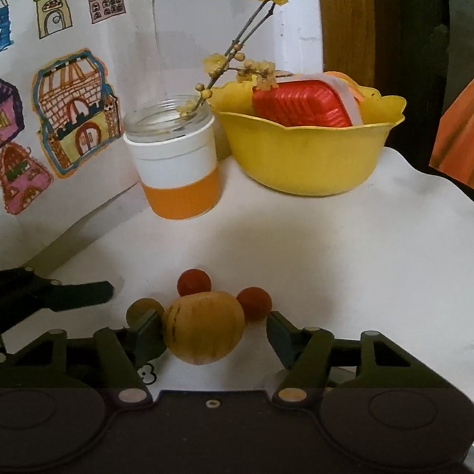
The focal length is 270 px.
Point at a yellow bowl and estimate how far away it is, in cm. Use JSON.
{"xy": [296, 160], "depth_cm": 21.6}
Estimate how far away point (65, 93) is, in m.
0.18
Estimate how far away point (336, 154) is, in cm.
20.0
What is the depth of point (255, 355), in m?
0.17
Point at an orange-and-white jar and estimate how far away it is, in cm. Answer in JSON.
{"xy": [172, 148], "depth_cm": 20.8}
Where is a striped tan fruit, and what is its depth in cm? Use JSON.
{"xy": [202, 328], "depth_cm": 12.8}
